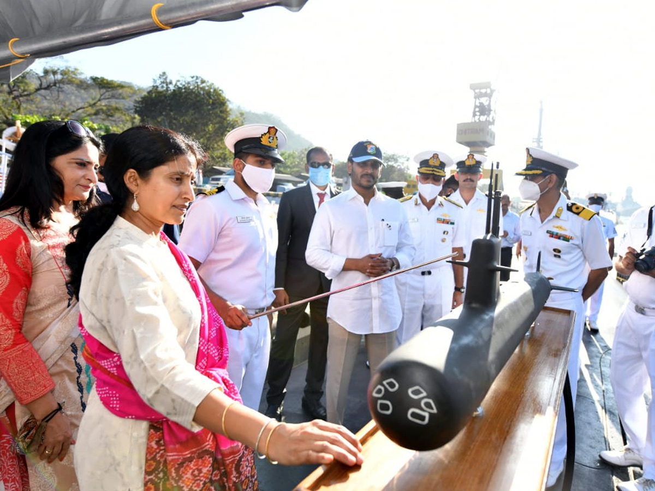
The camera is separated from the man in white shirt at (240, 252) by 2.1 metres.
The camera is separated from the black submarine hull at (452, 366) by 0.9 metres.
The camera is separated from the white shoe at (622, 457) by 2.4 metres.
The camera is separated from the surface at (15, 247) by 1.4 metres.
The camera is separated from the surface at (632, 386) by 2.5 metres.
The camera is separated from the surface at (34, 259) by 1.5 metres.
A straight line from the man in white shirt at (240, 252) to the white shoe at (622, 457) would be 2.1 metres long.
The camera sees the surface at (373, 295) at a depth of 2.4 metres.
